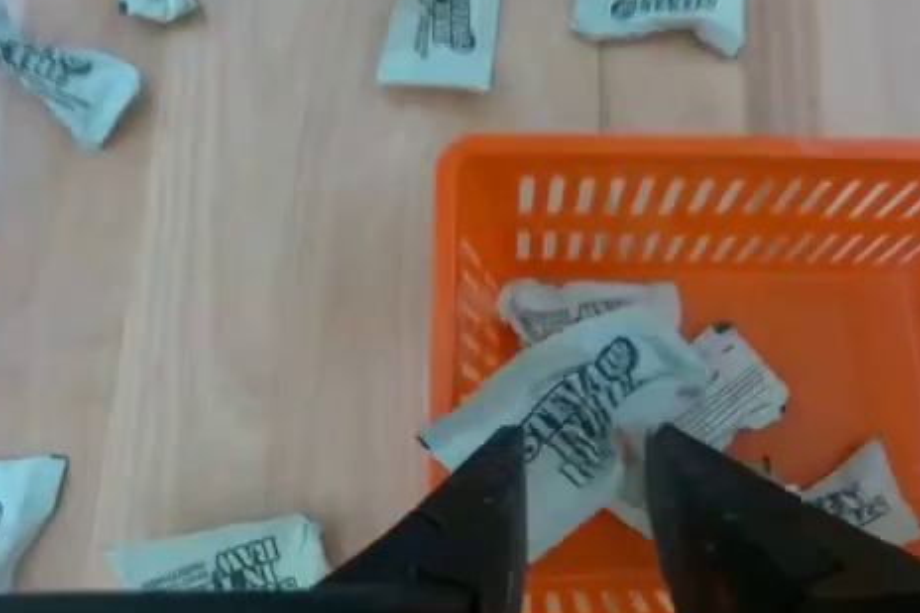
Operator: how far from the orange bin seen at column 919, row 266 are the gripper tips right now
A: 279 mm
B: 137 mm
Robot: B: 137 mm
